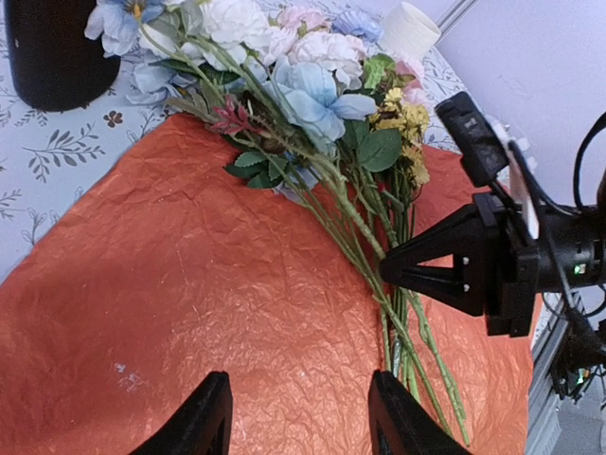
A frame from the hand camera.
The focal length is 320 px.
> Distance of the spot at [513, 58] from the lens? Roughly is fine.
0.57 meters.
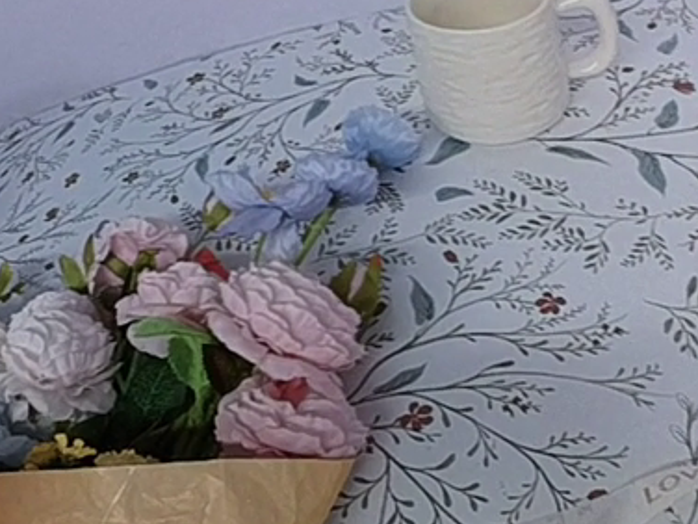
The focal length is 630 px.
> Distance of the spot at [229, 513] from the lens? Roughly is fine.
0.23 meters.
